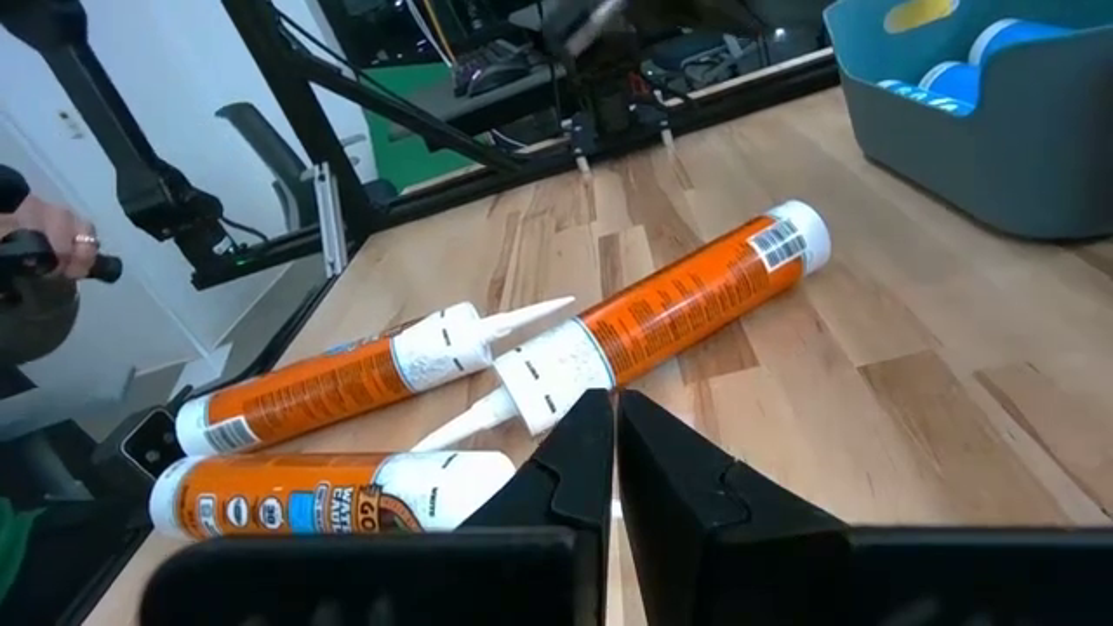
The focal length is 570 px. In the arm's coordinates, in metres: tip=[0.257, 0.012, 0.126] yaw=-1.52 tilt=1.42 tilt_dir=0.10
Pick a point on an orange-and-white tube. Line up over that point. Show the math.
Orange-and-white tube: at (253, 494)
Where the gripper would land: below the image
Gap right in the image ≈ -0.227 m
Gap up in the image ≈ 0.134 m
Image right, in the arm's axes = (cos(yaw), sin(yaw)) = (cos(-1.52), sin(-1.52)) = (0.051, -0.999)
Image up, in the arm's axes = (-sin(yaw), cos(yaw)) = (0.999, 0.051)
Move = gap right × image right + gap up × image up = -0.227 × (0.051, -0.999) + 0.134 × (0.999, 0.051) = (0.122, 0.234) m
New position = tip + move = (0.257, 0.012) + (0.122, 0.234) = (0.379, 0.246) m
Length of the move = √(0.122² + 0.234²) = 0.264 m
Lined up before the move (within 0.02 m)? 0.264 ≥ 0.02, so no
